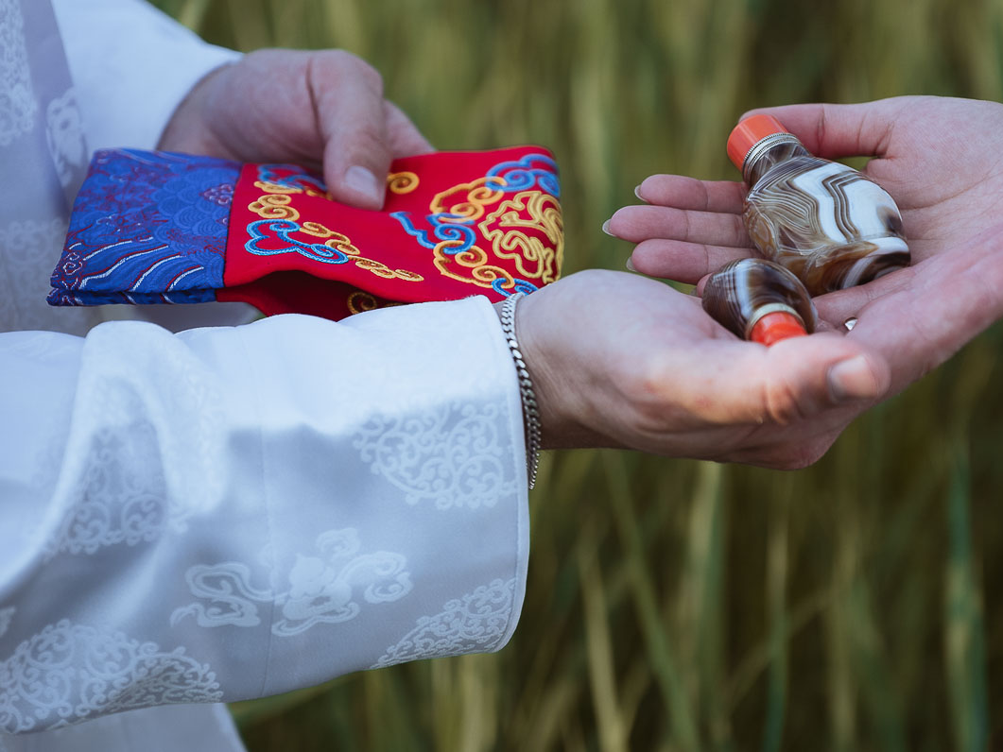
- checking depth order, the small agate snuff bottle at 814,211 or the silver chain bracelet at 523,389 nearer the camera?
(A) the silver chain bracelet (B) the small agate snuff bottle
- A
- camera to the point at 542,400 distance pls
(A) 17.3 in (B) 25.7 in
- A
- In three-dimensional space, how far apart are the embroidered textile pouch at 308,234 and the small agate snuff bottle at 814,211?
(A) 7.2 in (B) 24.3 in (C) 44.6 in (D) 13.2 in
- A
- what depth is the embroidered textile pouch at 308,234 at
(A) 36.2 in (B) 66.4 in (C) 19.7 in (D) 10.7 in
- C
- How far is the point at 390,607 from me, looking through this camera?
(A) 4.5 in (B) 8.6 in (C) 16.4 in
- C
- How far is the point at 802,569 located from the silver chain bracelet at 523,389?
(A) 1.3 in (B) 13.6 in (C) 2.8 in (D) 6.2 in
- B
